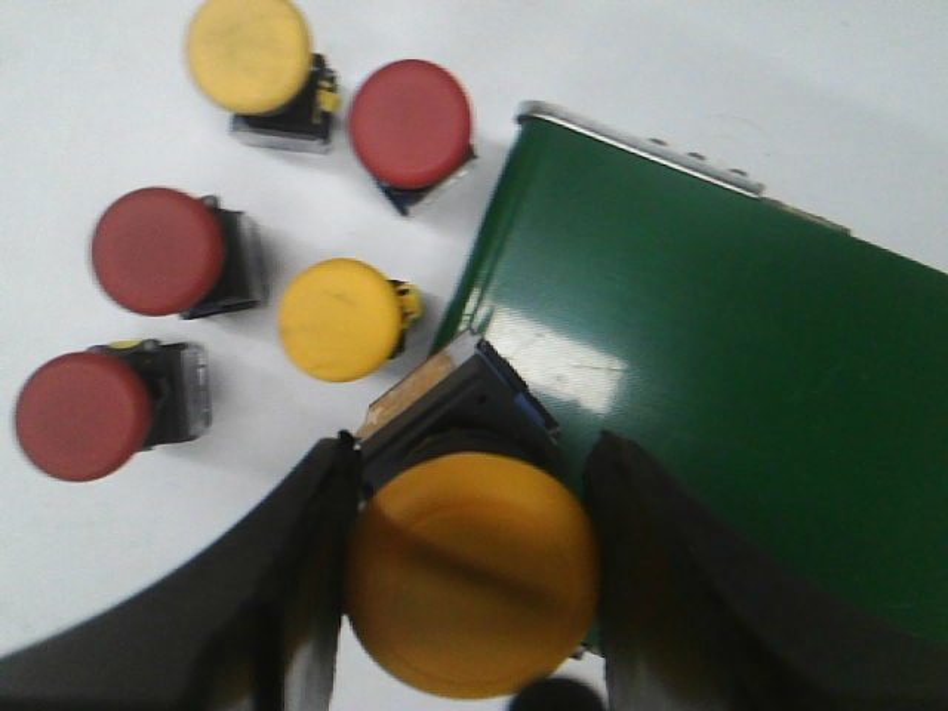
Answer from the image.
- the large red button located at (83, 406) how wide
[a] 2.1 centimeters
[b] 3.8 centimeters
[c] 1.2 centimeters
[d] 6.8 centimeters
- b
- Need depth of the yellow button located at (248, 45) from the camera.
[a] 11.5 centimeters
[b] 3.2 centimeters
[c] 21.9 centimeters
[d] 6.1 centimeters
- c
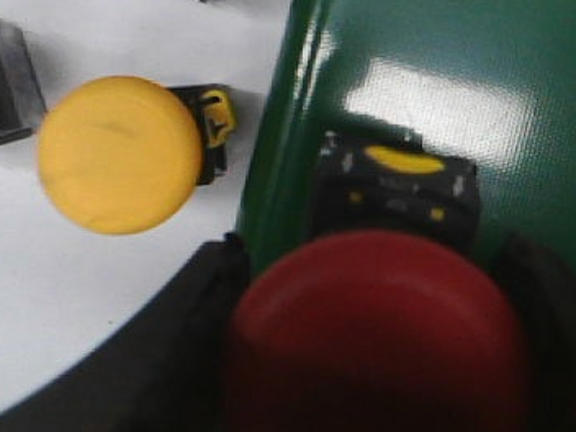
- the yellow button located at (120, 148) how wide
[a] 3.8 centimeters
[b] 2.6 centimeters
- a
- Need depth of the yellow button located at (120, 148) from the camera.
[a] 18.9 centimeters
[b] 8.7 centimeters
- a
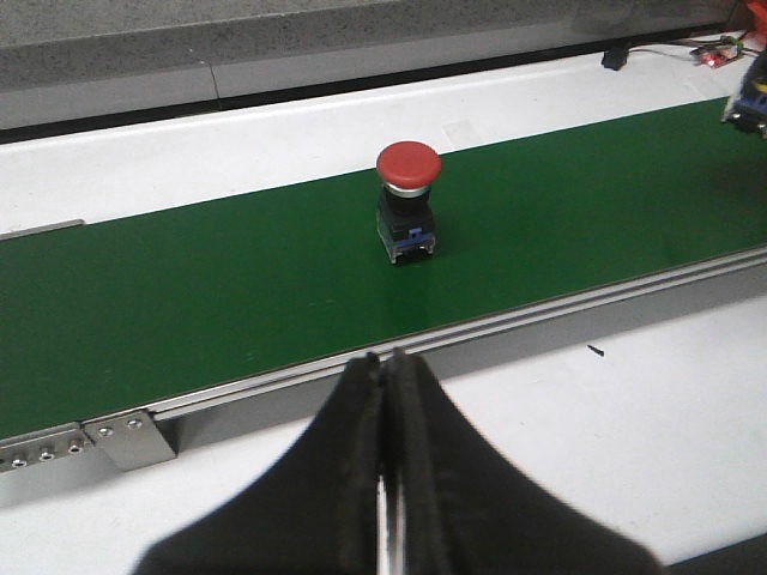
- the red button located at (409, 164) how wide
[a] 0.9 centimeters
[b] 7.0 centimeters
[c] 1.8 centimeters
[d] 3.6 centimeters
- d
- Need depth of the red button located at (409, 164) from the camera.
[a] 32.6 centimeters
[b] 7.6 centimeters
[c] 15.7 centimeters
[d] 67.6 centimeters
- a
